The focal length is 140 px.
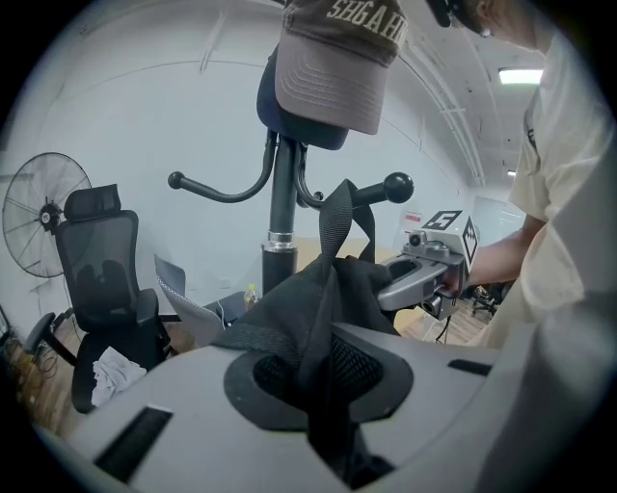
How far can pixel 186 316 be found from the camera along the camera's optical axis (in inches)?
13.79

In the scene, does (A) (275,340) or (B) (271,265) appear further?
(B) (271,265)

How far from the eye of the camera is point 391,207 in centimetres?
162.0

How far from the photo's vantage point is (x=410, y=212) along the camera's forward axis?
5.375ft

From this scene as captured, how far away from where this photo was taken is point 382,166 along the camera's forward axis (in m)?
1.374

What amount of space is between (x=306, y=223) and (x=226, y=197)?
3.633 feet

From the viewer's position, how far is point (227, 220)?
3.167 ft

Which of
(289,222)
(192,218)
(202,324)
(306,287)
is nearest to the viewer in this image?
(306,287)

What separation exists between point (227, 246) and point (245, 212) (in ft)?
0.970

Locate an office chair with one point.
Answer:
(97, 280)

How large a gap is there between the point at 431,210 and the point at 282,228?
288.9 cm

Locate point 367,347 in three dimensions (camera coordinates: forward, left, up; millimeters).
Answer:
(69, -32, -56)

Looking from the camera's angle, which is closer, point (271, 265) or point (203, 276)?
point (271, 265)

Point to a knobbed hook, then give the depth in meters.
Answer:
(397, 186), 0.080 meters

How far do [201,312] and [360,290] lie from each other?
484mm

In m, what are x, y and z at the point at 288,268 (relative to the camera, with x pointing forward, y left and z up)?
(0.186, 0.028, -0.027)

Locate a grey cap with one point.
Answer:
(337, 68)

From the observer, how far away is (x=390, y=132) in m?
1.273

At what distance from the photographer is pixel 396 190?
0.082 metres

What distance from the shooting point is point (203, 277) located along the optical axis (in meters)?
1.011
